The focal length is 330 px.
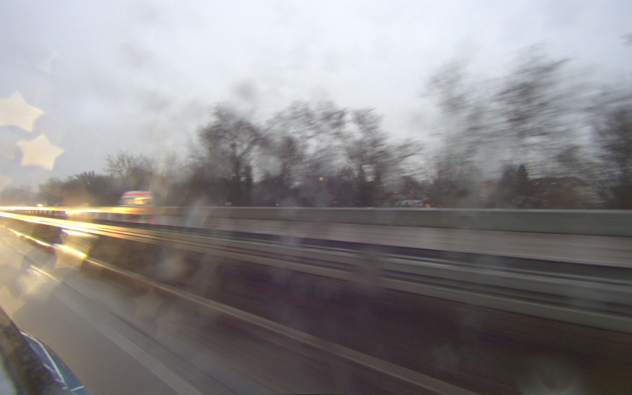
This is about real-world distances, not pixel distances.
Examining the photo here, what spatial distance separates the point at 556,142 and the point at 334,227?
20940mm

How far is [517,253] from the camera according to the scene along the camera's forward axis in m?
3.23

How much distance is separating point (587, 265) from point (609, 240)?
663 mm

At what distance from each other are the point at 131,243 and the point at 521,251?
30.4ft

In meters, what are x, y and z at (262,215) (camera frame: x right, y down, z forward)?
(-4.63, 1.73, 31.17)

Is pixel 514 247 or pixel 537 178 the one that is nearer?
pixel 514 247

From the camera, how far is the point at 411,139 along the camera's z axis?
30.9 metres

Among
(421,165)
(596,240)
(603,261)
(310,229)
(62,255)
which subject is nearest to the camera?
(596,240)

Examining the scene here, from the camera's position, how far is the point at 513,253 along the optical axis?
10.8ft

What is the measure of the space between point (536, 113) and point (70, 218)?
74.2 feet

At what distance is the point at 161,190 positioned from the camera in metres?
47.6

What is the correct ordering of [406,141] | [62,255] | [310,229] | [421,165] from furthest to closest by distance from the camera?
[406,141], [421,165], [62,255], [310,229]

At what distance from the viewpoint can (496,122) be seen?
707 inches

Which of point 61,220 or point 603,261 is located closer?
point 603,261

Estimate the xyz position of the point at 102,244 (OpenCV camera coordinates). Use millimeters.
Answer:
(-6981, 1568, 10971)

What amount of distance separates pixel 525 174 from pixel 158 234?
68.8 feet

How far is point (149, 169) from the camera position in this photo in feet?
152

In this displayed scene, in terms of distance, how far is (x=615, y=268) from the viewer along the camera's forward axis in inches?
112

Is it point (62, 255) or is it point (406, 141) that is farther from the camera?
point (406, 141)

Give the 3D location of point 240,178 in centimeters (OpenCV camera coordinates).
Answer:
(-813, -194, 3754)

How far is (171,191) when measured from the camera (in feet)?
163

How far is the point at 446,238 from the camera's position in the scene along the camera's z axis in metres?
3.28

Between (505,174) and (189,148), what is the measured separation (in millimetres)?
34522
